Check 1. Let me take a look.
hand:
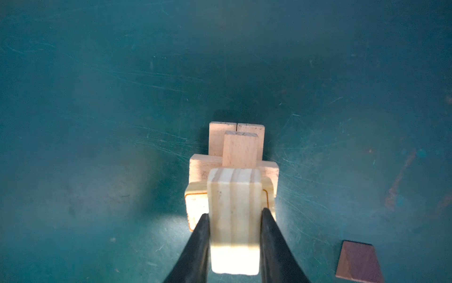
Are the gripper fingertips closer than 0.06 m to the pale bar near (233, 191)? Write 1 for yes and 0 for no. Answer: 1
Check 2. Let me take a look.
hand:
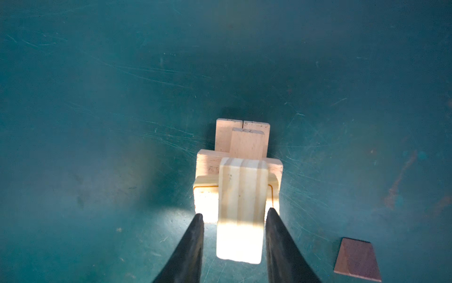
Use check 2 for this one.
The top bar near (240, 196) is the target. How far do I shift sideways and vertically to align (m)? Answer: right 0.009, up 0.019
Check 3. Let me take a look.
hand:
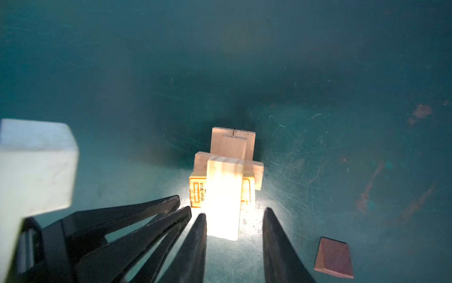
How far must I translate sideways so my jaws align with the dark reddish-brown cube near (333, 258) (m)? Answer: right 0.120
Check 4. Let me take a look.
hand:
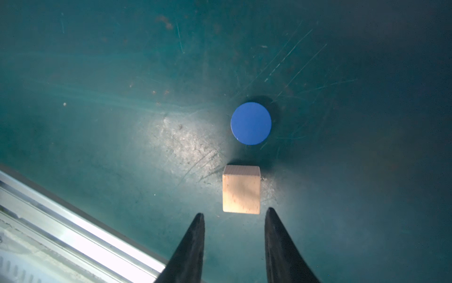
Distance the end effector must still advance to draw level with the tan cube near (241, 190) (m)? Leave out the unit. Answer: 0.028
